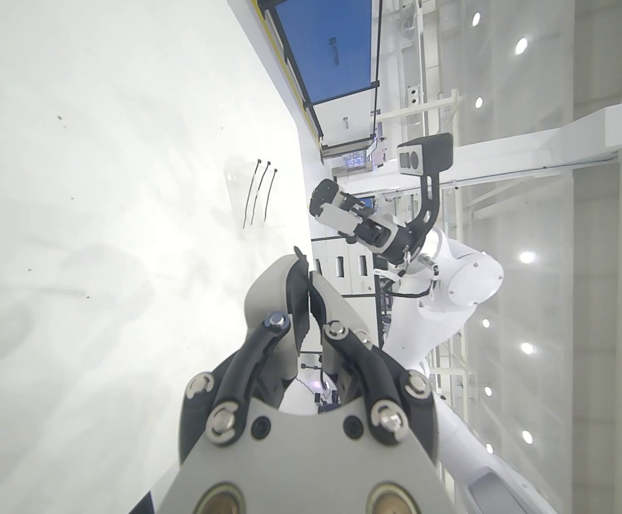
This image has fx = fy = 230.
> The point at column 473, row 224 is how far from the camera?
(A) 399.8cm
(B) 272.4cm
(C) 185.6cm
A
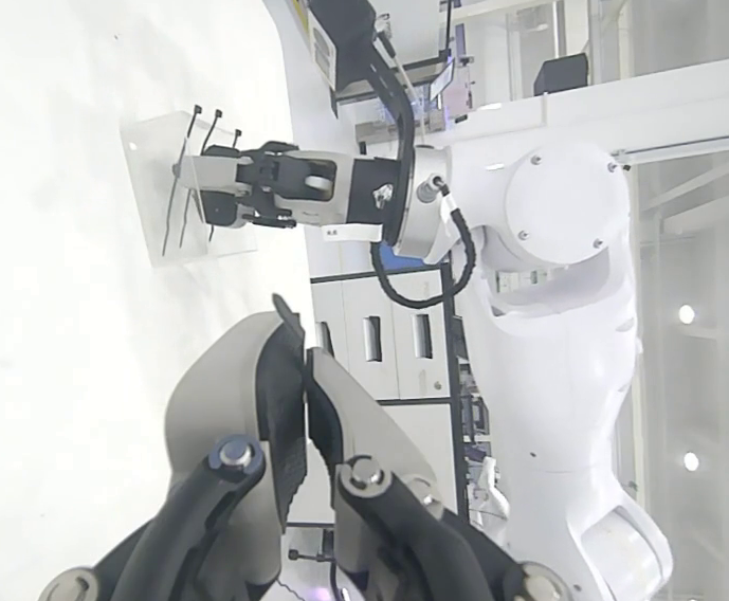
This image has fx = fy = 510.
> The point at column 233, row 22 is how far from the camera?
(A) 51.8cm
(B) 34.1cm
A
